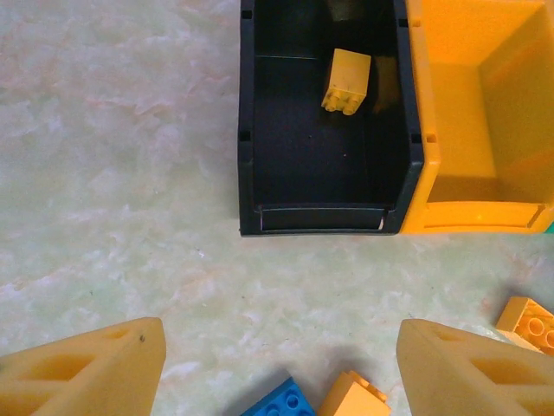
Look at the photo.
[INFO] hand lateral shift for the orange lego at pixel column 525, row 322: 19.1cm right.
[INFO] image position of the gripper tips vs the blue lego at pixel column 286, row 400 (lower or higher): Higher.
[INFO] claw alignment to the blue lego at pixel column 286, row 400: 0.4cm right, 15.8cm down.
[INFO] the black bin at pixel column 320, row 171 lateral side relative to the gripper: Right.
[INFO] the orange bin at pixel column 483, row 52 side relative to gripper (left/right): Right.
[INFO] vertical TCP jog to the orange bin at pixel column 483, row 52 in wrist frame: 4.6cm up.
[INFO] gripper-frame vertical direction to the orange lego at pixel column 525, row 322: Down.
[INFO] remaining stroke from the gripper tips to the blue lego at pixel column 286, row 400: 7.0cm.
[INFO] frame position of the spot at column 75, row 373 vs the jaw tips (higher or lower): Lower.
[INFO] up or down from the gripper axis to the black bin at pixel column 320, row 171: Down.
